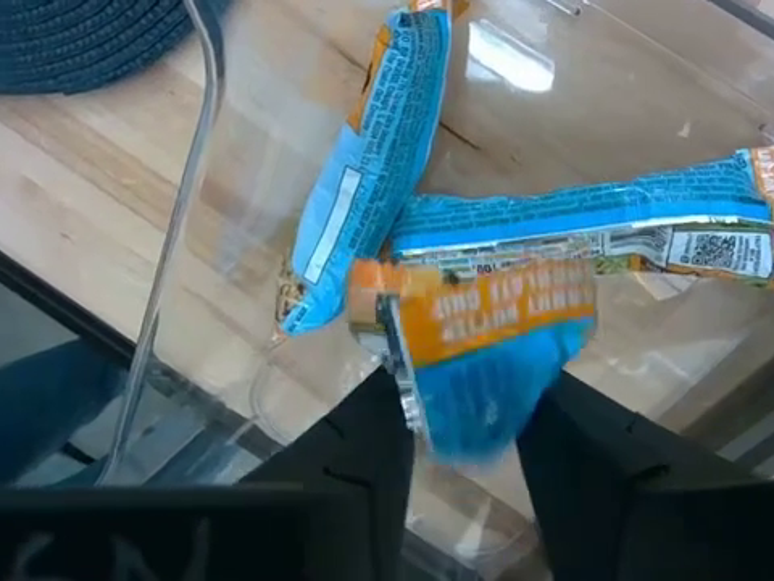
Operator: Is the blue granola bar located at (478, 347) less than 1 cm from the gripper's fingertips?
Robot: No.
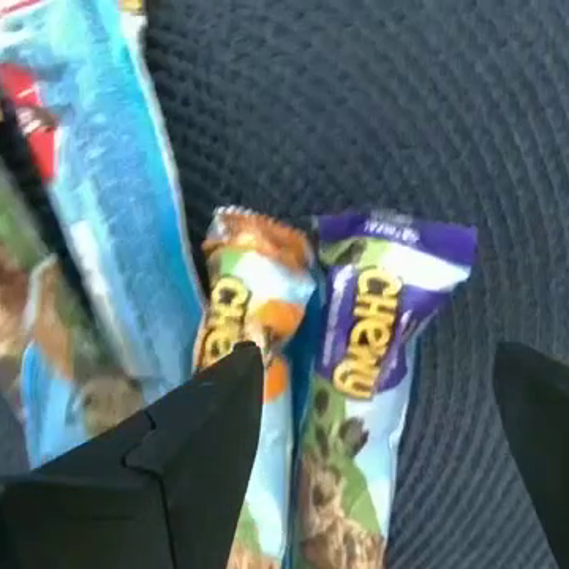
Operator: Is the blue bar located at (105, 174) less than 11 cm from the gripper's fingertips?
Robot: Yes.
